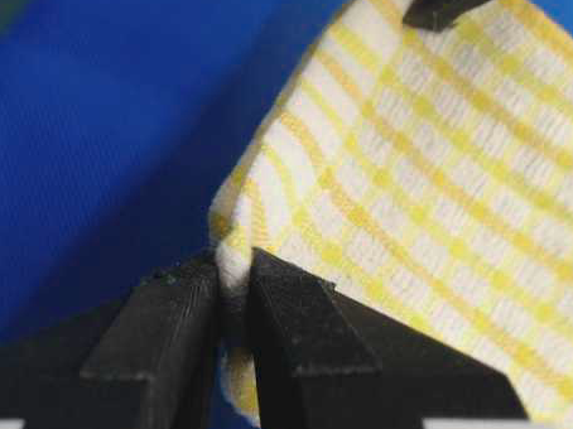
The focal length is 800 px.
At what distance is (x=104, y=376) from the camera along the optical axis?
0.305 ft

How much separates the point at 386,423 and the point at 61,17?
0.646 feet

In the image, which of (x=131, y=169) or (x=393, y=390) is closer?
(x=393, y=390)

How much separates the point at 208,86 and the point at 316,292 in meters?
0.121

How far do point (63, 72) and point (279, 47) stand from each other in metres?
0.065

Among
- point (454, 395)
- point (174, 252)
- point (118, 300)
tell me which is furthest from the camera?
point (174, 252)

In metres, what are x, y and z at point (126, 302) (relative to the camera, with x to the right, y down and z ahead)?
(-0.025, 0.014, 0.125)

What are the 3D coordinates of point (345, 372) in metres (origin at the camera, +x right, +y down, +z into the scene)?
(0.007, 0.019, 0.094)

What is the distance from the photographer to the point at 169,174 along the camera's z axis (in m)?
0.226

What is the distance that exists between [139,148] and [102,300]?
4.39 inches

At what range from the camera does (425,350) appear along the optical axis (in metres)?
0.105

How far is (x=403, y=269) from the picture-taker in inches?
8.51

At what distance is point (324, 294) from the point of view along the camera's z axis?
13.1 cm

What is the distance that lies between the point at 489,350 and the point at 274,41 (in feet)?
0.528

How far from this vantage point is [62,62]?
0.786ft

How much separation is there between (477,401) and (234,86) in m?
0.163

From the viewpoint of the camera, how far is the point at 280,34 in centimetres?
24.6

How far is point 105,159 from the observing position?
228mm

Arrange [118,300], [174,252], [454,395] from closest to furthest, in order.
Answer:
[454,395] → [118,300] → [174,252]

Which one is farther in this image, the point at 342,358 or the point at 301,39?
the point at 301,39

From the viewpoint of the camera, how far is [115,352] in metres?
0.100

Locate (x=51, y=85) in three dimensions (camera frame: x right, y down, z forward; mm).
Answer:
(-70, -39, 236)

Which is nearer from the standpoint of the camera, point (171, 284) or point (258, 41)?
point (171, 284)
